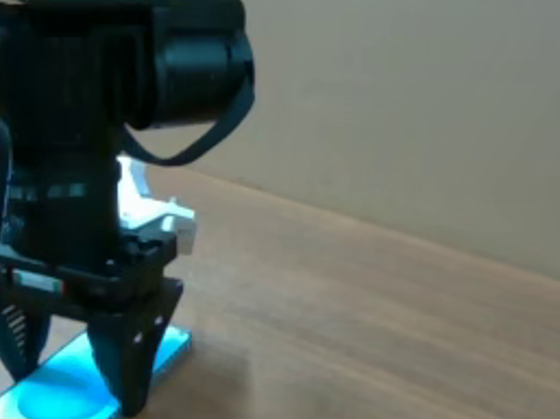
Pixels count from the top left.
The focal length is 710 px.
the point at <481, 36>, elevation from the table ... 19 centimetres
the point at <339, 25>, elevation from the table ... 18 centimetres
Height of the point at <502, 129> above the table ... 12 centimetres
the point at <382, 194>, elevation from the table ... 3 centimetres
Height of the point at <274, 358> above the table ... 0 centimetres
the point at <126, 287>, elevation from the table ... 10 centimetres
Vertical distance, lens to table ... 25 centimetres
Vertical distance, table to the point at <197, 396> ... 0 centimetres
